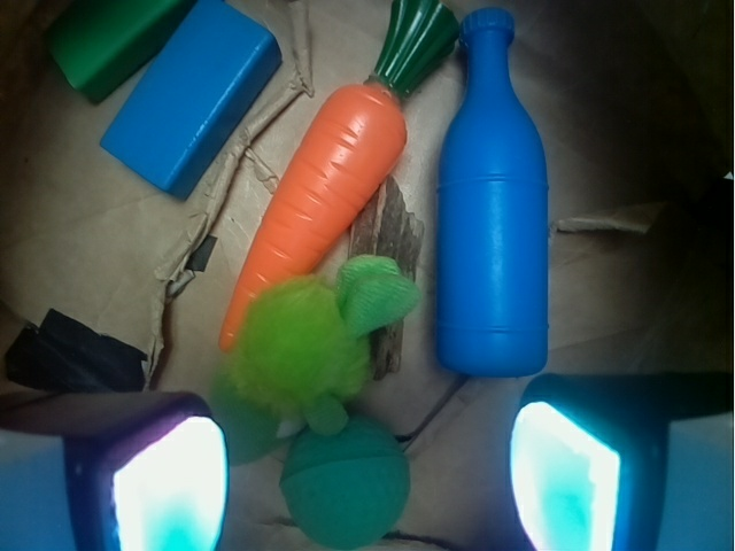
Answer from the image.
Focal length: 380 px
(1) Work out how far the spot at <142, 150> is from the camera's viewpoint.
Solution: Approx. 11.9 centimetres
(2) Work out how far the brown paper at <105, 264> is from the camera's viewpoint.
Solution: Approx. 13.6 centimetres
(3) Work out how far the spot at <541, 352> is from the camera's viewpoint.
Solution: Approx. 10.6 centimetres
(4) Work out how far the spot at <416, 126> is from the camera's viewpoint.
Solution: Approx. 13.0 centimetres
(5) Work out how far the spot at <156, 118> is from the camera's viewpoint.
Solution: Approx. 11.9 centimetres
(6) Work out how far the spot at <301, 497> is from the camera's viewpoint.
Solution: Approx. 10.7 centimetres
